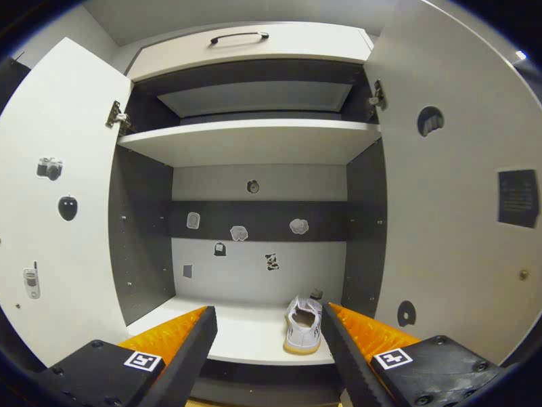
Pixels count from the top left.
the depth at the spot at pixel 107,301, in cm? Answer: ~27.5 centimetres
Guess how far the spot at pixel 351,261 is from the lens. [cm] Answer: ~49.4 centimetres
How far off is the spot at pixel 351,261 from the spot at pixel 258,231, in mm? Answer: ~262 millimetres
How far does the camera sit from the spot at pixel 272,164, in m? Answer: ~0.602 metres
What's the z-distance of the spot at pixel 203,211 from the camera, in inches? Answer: ~23.6 inches
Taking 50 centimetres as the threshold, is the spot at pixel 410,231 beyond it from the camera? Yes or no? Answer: No
